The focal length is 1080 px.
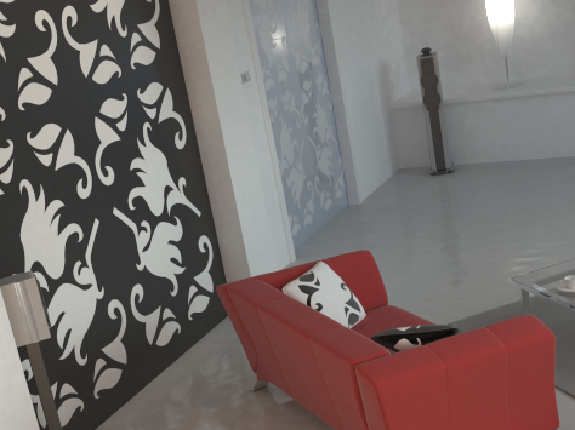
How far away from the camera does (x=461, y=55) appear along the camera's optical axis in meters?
10.8

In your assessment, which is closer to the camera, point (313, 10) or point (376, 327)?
point (376, 327)

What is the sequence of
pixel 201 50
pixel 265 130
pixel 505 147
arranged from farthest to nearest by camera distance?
pixel 505 147
pixel 265 130
pixel 201 50

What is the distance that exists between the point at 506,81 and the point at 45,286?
20.3ft

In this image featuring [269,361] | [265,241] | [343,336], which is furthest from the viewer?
[265,241]

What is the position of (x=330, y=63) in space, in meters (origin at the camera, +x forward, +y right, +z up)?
(9.43, 0.37, 1.31)

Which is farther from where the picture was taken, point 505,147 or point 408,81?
point 408,81

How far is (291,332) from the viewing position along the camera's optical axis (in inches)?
199

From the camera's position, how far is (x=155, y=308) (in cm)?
669

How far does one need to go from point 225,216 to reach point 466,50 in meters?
4.34

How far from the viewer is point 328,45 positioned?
369 inches

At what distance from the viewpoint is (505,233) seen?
8194 mm

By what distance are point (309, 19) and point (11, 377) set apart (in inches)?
194

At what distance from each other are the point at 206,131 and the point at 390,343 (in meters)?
2.82

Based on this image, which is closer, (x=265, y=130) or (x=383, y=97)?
(x=265, y=130)

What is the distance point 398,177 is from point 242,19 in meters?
3.06

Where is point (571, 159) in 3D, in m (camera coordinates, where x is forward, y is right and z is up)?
(9.92, 2.59, 0.50)

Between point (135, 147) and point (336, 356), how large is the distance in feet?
8.12

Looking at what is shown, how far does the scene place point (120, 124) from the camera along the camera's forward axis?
21.2ft

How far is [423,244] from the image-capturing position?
8283 millimetres

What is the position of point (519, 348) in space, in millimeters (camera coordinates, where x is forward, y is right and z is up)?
(4651, 1005, -578)

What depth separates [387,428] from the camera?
4.48 m

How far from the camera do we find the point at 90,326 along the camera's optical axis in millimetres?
6072
